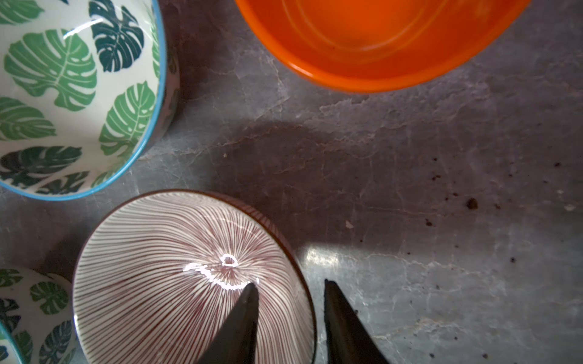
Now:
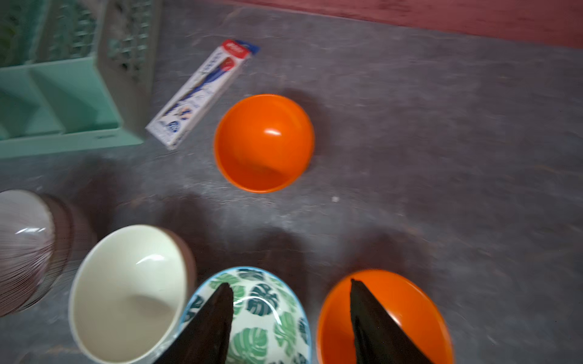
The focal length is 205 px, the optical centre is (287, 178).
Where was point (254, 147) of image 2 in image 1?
out of view
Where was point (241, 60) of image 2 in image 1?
out of view
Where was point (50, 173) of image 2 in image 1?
out of view
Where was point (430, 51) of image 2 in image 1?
out of view
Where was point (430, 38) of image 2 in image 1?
out of view
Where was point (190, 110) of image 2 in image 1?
out of view
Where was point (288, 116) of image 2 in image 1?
out of view
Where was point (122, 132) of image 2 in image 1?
out of view
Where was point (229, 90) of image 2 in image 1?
out of view
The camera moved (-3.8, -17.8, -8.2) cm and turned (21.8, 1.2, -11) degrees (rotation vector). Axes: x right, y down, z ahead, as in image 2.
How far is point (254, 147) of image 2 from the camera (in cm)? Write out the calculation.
Same point in image 1: out of view, so can't triangulate
Depth by eye ≈ 27.2 cm
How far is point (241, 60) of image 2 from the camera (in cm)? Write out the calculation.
Same point in image 1: out of view, so can't triangulate
Depth by eye ≈ 31.1 cm
